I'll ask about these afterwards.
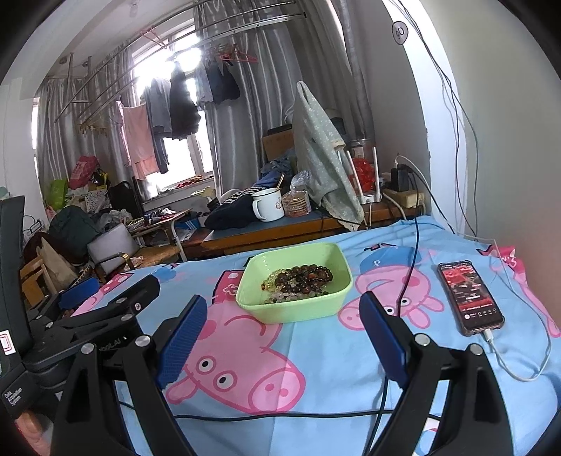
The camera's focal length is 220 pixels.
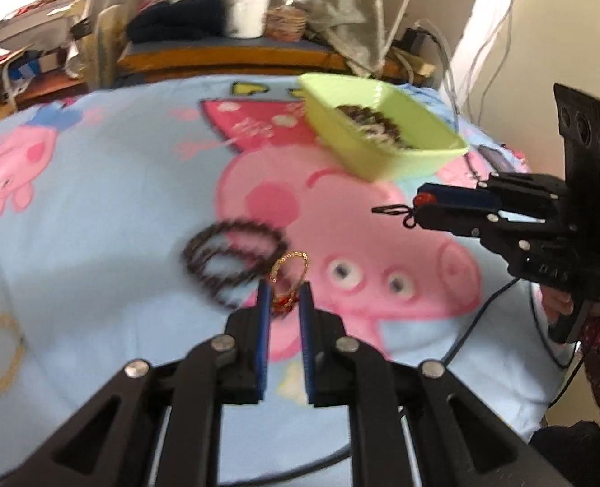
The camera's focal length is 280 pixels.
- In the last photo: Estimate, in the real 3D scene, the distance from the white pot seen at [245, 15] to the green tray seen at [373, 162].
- roughly 38.0 centimetres
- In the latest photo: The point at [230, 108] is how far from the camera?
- roughly 30.1 centimetres
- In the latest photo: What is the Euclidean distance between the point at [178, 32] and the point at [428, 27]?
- roughly 55.6 centimetres
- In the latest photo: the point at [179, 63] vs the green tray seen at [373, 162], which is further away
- the point at [179, 63]
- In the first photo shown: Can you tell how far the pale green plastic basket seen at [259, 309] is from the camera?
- roughly 27.6 centimetres
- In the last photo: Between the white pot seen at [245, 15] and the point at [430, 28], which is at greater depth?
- the point at [430, 28]
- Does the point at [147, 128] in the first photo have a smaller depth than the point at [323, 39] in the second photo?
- no
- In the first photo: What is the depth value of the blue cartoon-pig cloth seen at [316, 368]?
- roughly 22.1 centimetres
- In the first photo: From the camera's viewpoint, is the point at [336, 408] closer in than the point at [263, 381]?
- yes
